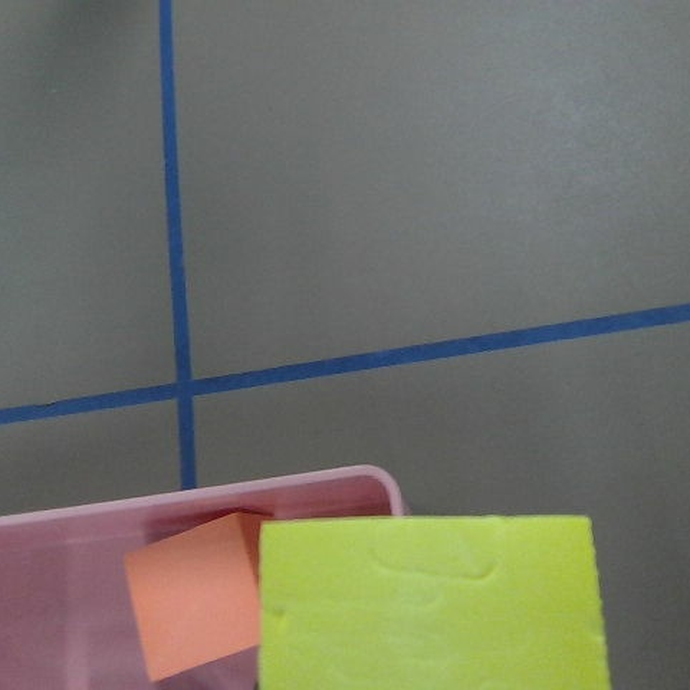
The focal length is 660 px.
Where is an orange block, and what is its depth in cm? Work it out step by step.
Pixel: (191, 581)
Edge pixels: (184, 533), (227, 654)
Size in pixels = √((227 - 184)² + (654 - 533)²) = 128 px
Real size ≈ 5.9 cm
Depth = focal length · real size / size in pixels = 660 · 5.9 / 128 = 30.4 cm
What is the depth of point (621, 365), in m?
0.363
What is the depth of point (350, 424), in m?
0.384
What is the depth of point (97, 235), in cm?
45.0
